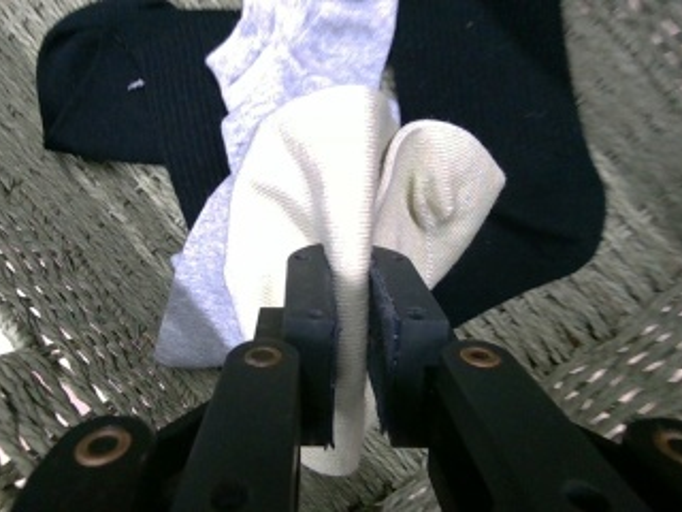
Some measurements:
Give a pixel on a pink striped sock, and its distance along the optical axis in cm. I can't see the pink striped sock here.
